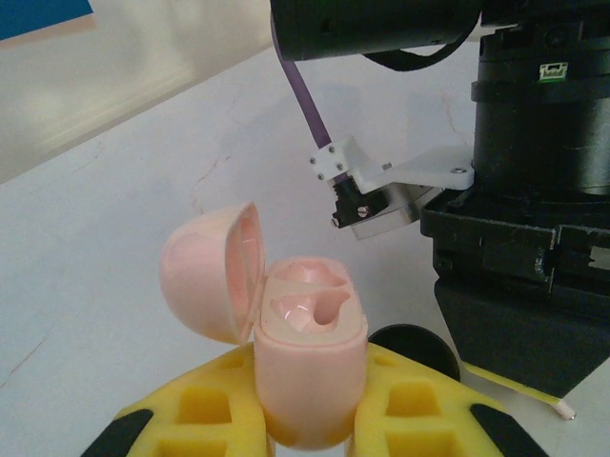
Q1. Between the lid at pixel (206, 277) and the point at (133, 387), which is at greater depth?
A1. point at (133, 387)

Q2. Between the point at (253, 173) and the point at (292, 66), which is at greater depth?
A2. point at (253, 173)

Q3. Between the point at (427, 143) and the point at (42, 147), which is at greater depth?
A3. point at (42, 147)

